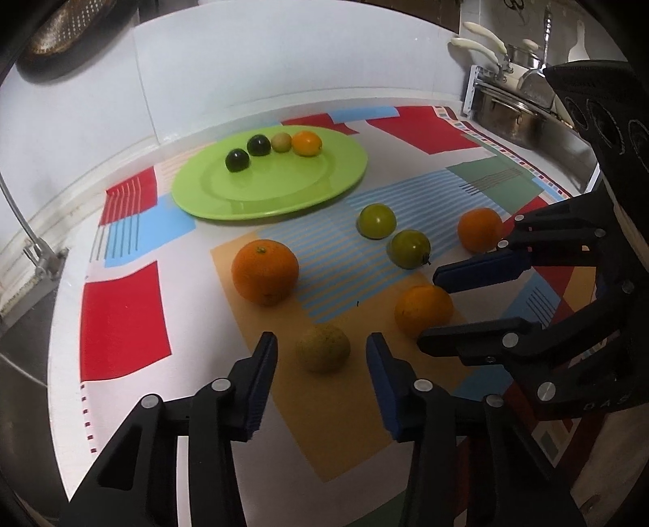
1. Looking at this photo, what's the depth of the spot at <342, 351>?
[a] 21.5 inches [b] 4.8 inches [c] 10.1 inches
b
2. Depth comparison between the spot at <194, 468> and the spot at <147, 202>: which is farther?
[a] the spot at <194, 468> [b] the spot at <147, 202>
b
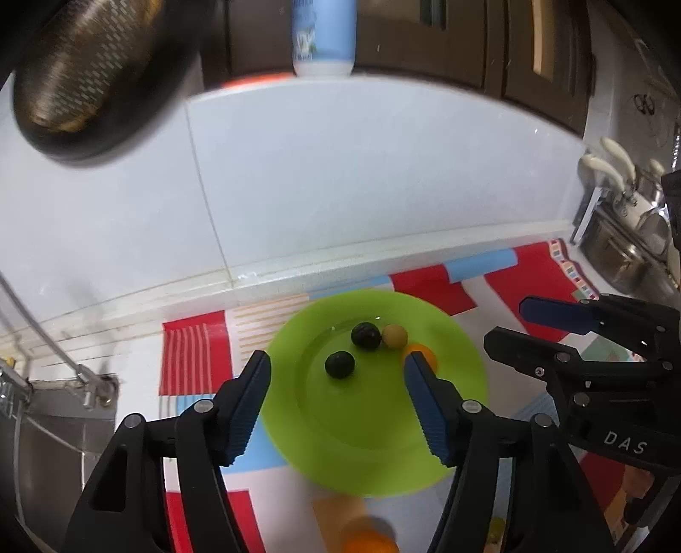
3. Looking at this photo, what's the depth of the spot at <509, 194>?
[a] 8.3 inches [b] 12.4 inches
b
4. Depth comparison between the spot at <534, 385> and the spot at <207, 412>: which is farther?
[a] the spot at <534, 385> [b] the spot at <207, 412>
a
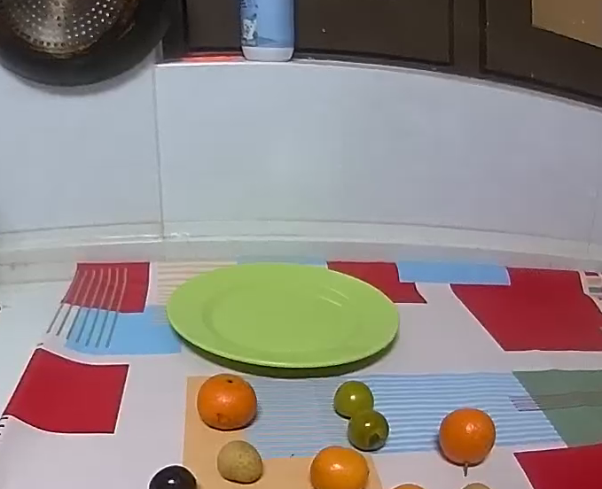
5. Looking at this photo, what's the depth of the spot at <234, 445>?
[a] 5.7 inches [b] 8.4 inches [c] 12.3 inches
c
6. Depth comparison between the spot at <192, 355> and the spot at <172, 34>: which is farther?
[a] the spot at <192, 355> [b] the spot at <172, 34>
b
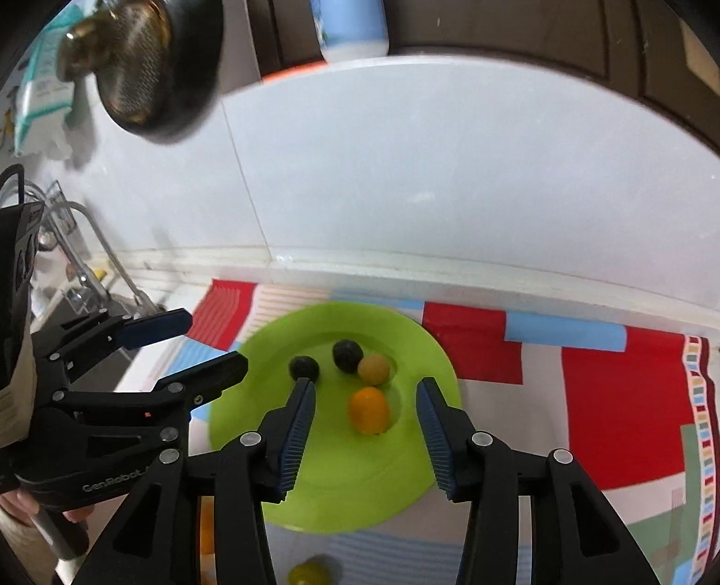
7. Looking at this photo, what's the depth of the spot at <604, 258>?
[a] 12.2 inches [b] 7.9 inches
b
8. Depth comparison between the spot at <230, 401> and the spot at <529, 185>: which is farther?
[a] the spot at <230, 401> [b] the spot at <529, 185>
a
